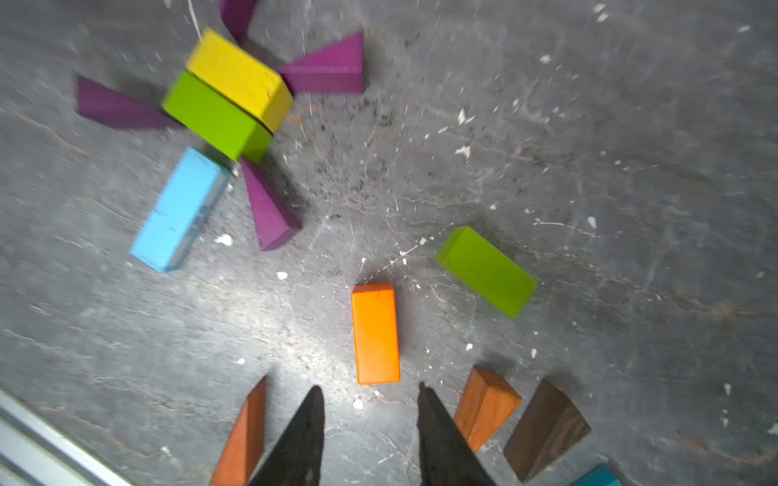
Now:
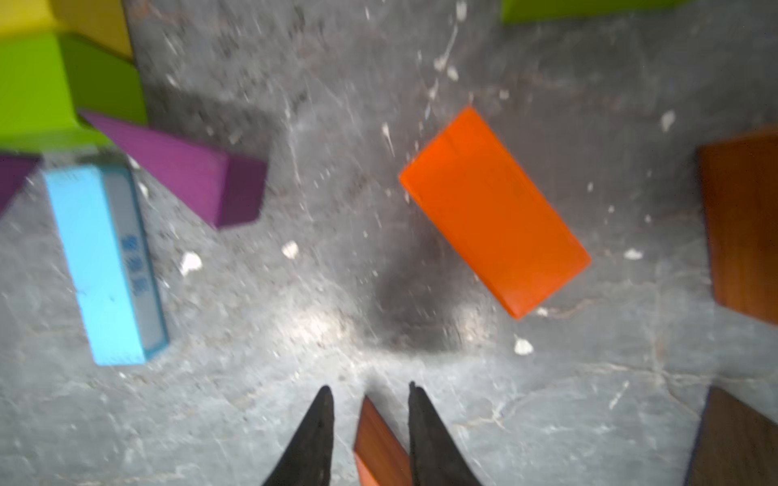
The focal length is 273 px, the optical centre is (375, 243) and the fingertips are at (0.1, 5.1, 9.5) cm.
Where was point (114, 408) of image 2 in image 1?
[106, 278]
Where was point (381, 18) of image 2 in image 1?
[392, 216]
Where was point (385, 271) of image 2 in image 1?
[320, 321]
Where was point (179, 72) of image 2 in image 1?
[291, 157]
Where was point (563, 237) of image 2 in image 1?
[396, 363]
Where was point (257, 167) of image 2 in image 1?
[295, 226]
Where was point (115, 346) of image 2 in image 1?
[151, 252]
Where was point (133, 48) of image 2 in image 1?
[277, 130]
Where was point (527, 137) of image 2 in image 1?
[416, 310]
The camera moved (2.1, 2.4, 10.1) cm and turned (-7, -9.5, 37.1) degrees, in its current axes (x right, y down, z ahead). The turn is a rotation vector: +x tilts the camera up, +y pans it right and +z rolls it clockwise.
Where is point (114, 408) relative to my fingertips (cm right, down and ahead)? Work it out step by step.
Same point in image 1: (106, 278)
Lens distortion: small
Without the rotation = (106, 278) rotated by (7, 9.5, -37.1) degrees = (240, 363)
Parallax in x = 240 - 114 = 126 px
Pixels from centre = 240 - 375 = -135 px
Depth = (focal length * move right - pixels from centre * move ahead) / parallax = (273 * 2.1 - (-135) * 10.1) / 126 = (573.3 - (-1363.5)) / 126 = 1936.8 / 126 = 15.4 cm
Right of the camera: about -14.8 cm
Down from the camera: about 8.8 cm
From the fingertips = (right, down, depth) - fingertips = (-14.8, 8.8, 15.4) - (0.1, 5.1, 9.5) = (-14.9, 3.7, 5.9) cm
If I closed now, would that point be between the fingertips? no
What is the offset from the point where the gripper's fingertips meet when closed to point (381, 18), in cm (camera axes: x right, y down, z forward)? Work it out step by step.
Same point in image 1: (392, 216)
Lens distortion: small
Without the rotation = (392, 216) rotated by (7, 9.5, -37.1) degrees = (405, 164)
Parallax in y = 164 - 18 = 146 px
Pixels from centre = 164 - 243 = -79 px
Depth = (focal length * move down - pixels from centre * move ahead) / parallax = (273 * 2.4 - (-79) * 10.1) / 146 = (655.2 - (-797.9)) / 146 = 1453.1 / 146 = 10.0 cm
Right of the camera: about 0.3 cm
Down from the camera: about -7.8 cm
From the fingertips = (right, down, depth) - fingertips = (0.3, -7.8, 10.0) - (0.1, 5.1, 9.5) = (0.2, -12.9, 0.5) cm
If I closed now, would that point be between the fingertips? no
